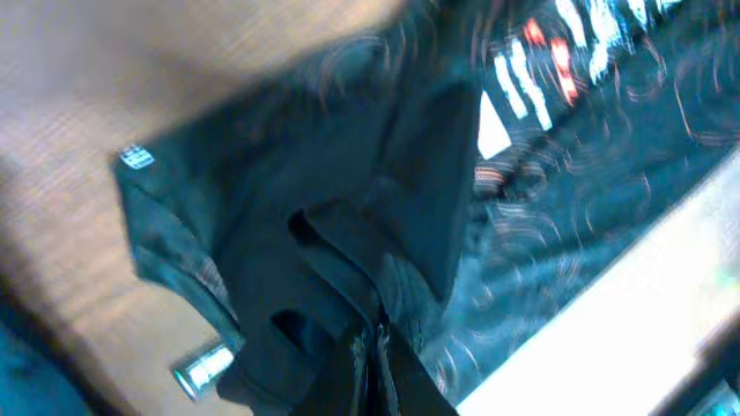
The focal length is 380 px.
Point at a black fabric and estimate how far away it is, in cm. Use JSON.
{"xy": [376, 212], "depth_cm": 26.1}
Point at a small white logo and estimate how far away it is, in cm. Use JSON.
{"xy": [137, 157], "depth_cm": 25.3}
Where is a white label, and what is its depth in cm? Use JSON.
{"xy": [494, 140], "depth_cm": 28.3}
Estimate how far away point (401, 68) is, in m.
0.266
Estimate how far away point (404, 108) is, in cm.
26.7
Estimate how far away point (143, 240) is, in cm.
25.8
